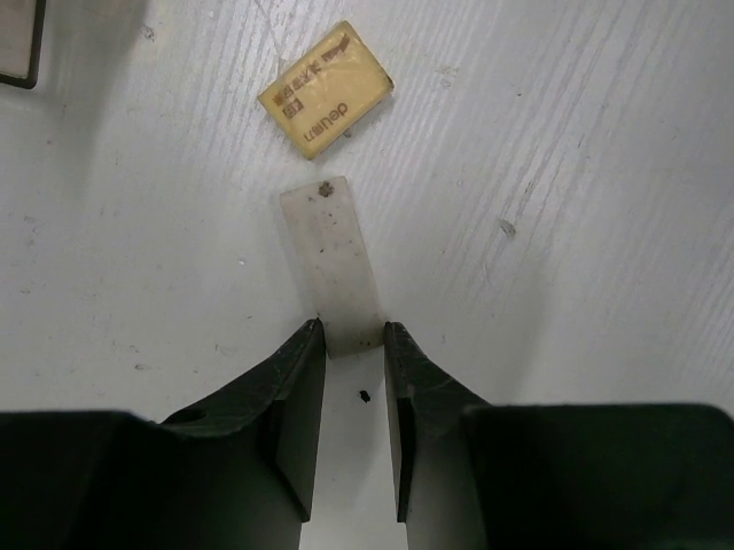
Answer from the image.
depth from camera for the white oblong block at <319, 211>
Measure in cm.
I'd estimate 14.3 cm.
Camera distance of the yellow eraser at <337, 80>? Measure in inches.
4.8 in, roughly.
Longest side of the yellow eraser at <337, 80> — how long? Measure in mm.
Best guess, 31 mm.
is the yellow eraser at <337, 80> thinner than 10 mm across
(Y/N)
N
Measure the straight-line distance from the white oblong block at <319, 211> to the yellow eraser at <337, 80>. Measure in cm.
Close to 3.9 cm.
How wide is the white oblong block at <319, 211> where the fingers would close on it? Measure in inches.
Just about 0.8 in.
